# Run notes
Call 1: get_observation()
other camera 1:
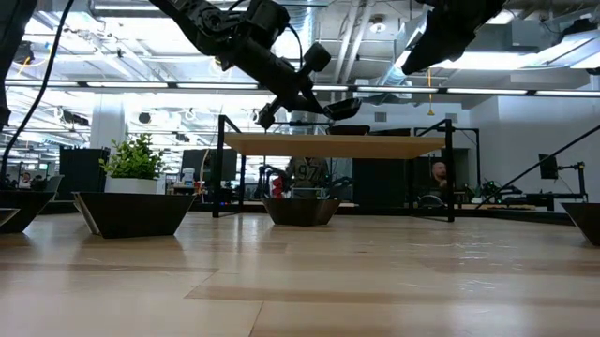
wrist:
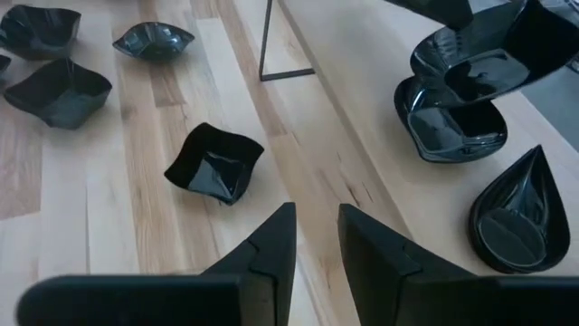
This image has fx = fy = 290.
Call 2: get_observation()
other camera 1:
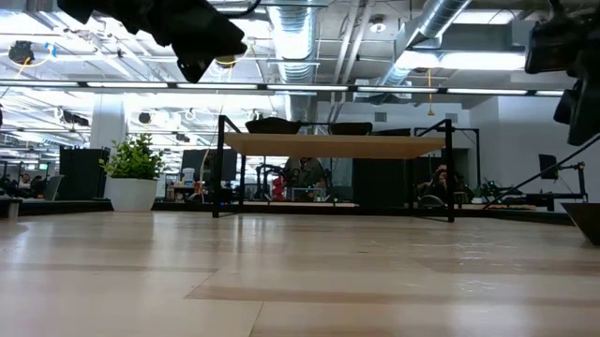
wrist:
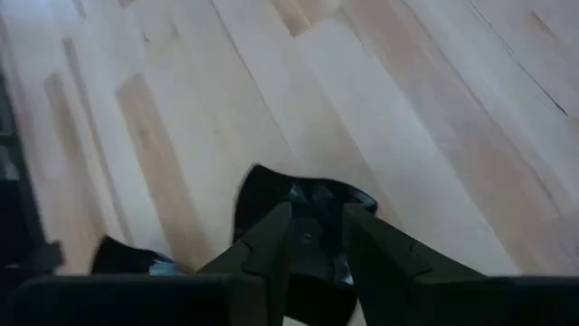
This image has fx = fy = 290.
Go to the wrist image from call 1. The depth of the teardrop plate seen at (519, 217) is 0.19 m.
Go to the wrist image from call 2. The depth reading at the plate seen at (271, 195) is 0.19 m.
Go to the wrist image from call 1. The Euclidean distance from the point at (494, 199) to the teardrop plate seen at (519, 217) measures 0.02 m.
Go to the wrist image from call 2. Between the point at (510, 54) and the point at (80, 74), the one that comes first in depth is the point at (510, 54).
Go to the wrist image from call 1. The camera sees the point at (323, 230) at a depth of 0.35 m.
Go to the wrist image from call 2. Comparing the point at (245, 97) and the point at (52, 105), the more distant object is the point at (52, 105).
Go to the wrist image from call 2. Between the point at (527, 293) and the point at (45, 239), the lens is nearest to the point at (527, 293).
